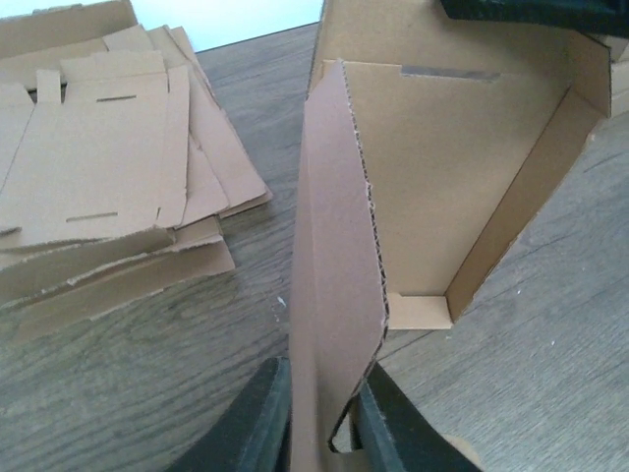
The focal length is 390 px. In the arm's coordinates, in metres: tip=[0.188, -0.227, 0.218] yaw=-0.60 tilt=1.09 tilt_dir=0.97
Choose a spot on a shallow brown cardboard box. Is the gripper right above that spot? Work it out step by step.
Shallow brown cardboard box: pixel (448, 125)
Where the gripper would land: below the image
Offset right in the image ≈ 0.061 m
Offset up in the image ≈ 0.124 m
Image right, in the arm's axes = (cos(yaw), sin(yaw)) = (cos(-0.60), sin(-0.60)) = (0.825, -0.565)
Image up, in the arm's axes = (-sin(yaw), cos(yaw)) = (0.565, 0.825)
Move = offset right * image right + offset up * image up = 0.061 * (0.825, -0.565) + 0.124 * (0.565, 0.825) = (0.120, 0.068) m
Target = tip + move = (0.188, -0.227) + (0.120, 0.068) = (0.308, -0.159) m
Distance to move = sqrt(0.120^2 + 0.068^2) = 0.138 m
Lined up (within 0.02 m)? 0.138 >= 0.02, so no
